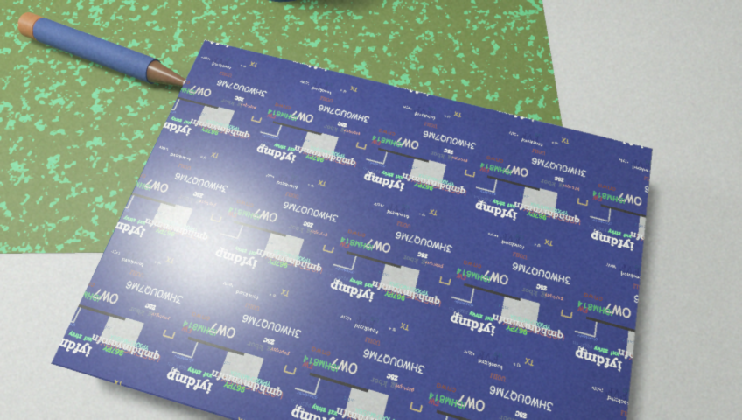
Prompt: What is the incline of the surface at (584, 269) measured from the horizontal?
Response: 0 degrees

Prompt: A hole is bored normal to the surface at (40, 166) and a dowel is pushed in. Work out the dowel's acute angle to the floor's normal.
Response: 0 degrees

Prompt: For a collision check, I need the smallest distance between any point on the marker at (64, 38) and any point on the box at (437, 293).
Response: 0.7 centimeters

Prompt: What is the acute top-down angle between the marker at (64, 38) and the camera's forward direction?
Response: 69 degrees

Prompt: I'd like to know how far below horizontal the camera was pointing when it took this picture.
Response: 70 degrees

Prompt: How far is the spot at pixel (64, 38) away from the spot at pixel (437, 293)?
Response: 27.6 centimeters

